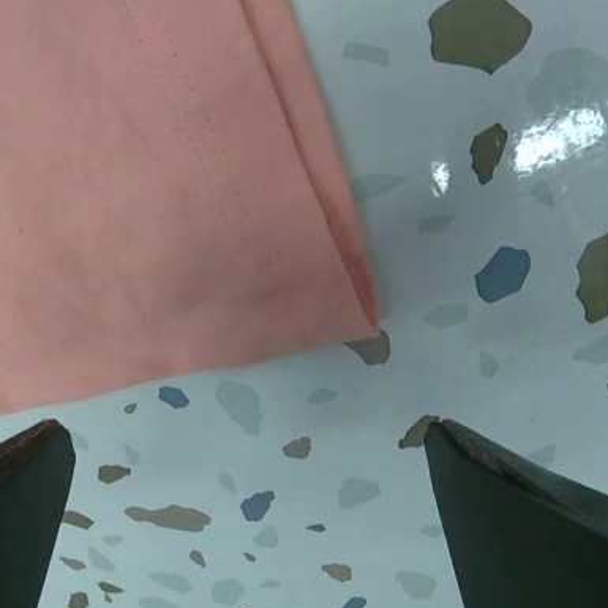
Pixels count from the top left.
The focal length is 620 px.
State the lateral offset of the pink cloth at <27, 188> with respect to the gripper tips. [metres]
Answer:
0.060 m left
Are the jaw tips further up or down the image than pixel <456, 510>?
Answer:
up
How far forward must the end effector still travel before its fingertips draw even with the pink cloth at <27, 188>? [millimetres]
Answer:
roughly 63 mm
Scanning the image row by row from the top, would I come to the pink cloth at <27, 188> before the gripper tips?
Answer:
yes
